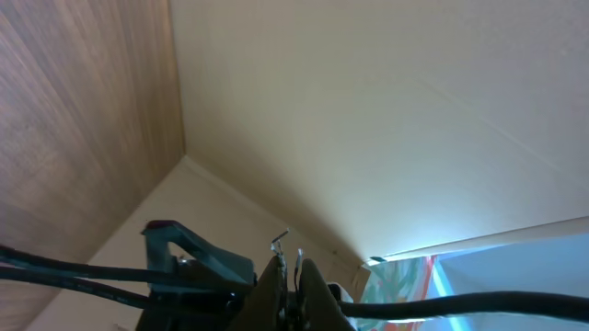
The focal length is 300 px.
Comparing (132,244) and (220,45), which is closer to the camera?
(220,45)

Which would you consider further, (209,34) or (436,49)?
(209,34)

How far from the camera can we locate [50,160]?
1.586 ft

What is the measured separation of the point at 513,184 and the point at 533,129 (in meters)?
0.12

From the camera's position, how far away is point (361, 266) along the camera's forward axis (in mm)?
1035

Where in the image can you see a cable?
(479, 299)

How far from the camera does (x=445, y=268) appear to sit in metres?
2.84

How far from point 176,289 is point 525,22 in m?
0.40

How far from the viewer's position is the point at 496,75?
1.156ft

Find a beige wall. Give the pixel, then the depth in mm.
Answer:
(369,109), 486 mm

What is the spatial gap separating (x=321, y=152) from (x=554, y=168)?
1.256 feet

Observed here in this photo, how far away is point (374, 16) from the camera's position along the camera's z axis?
361mm

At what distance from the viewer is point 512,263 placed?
7.019 ft

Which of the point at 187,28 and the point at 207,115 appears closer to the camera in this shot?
the point at 187,28

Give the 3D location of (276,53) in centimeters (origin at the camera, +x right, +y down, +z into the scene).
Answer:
(-3.1, -18.5, 49.0)

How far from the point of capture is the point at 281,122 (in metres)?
0.63

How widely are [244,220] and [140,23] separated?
680 mm

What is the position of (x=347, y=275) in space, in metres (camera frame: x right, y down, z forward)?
(0.178, 0.372, 1.016)

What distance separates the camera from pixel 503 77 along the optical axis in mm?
349
